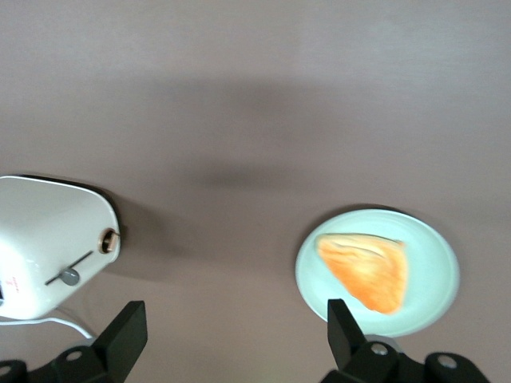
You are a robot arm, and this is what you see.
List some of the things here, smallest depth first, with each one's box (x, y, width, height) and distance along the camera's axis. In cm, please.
- toasted bread slice: [316, 234, 92, 80]; 37.8 cm
- white toaster: [0, 176, 120, 143]; 38.0 cm
- light blue plate: [295, 209, 164, 128]; 40.2 cm

